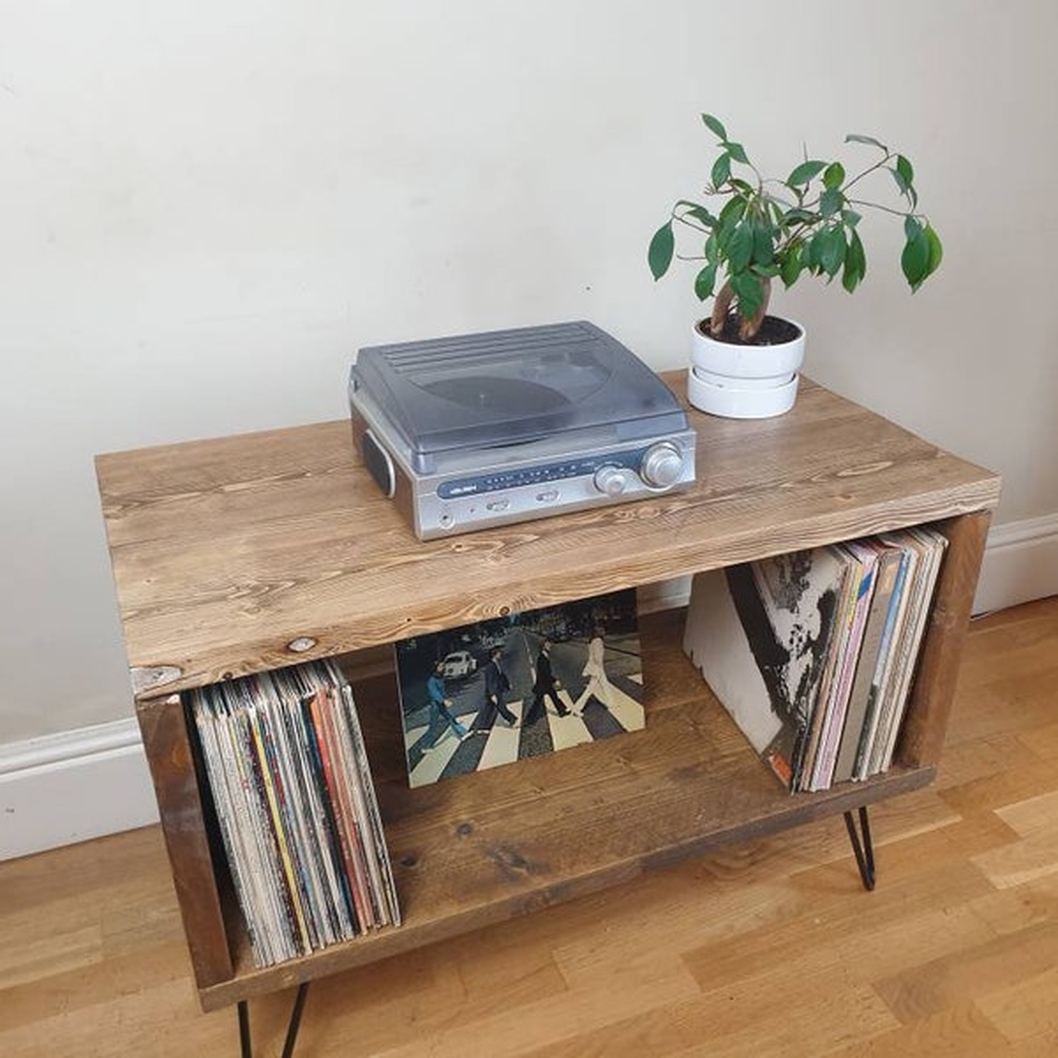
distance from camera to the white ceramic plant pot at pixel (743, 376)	1.85 metres.
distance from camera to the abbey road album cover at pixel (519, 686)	1.94 metres.
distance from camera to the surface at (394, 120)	1.88 metres.
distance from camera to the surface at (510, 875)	1.78 metres.
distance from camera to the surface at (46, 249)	1.81 metres.
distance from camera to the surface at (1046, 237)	2.30 metres.
